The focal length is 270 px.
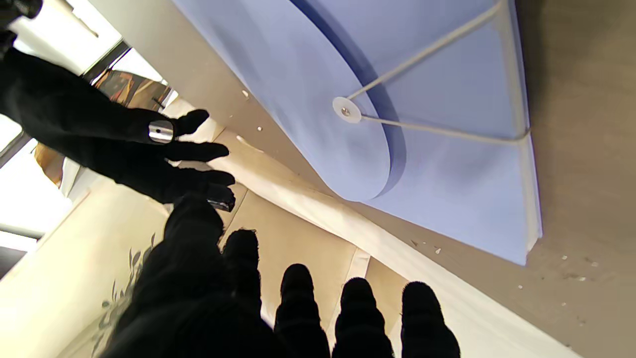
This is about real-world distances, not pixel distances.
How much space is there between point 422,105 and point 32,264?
125.5 cm

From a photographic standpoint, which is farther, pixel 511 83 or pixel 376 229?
pixel 376 229

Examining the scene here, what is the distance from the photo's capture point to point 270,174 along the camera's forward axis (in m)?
0.771

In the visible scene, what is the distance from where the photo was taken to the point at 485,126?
15.7 centimetres

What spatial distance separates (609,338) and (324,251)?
1.360 feet

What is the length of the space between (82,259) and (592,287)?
1141 millimetres

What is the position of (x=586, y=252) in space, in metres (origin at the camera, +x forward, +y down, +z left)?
(0.196, 0.051, -0.205)

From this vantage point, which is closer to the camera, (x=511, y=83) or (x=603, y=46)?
(x=603, y=46)

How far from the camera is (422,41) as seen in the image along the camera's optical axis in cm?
14.0

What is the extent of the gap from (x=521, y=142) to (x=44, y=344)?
1085 millimetres

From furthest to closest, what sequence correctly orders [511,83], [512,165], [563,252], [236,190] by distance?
[236,190]
[563,252]
[512,165]
[511,83]

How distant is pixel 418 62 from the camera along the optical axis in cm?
15.3

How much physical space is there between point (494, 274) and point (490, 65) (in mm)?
329

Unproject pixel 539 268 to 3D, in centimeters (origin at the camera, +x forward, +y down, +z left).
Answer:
(26.2, 8.3, -22.7)

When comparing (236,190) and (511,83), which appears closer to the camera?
(511,83)

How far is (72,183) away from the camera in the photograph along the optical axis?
6.373 ft

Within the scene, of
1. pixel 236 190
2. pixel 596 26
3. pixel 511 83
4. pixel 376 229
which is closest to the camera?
pixel 596 26

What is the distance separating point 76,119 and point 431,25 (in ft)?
0.701

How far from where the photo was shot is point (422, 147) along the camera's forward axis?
0.215 m

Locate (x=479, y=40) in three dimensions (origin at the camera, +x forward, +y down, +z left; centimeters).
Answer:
(12.0, -6.4, -7.7)

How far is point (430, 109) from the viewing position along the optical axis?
0.176 m

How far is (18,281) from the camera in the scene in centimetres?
85.9

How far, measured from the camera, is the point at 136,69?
2.487 meters
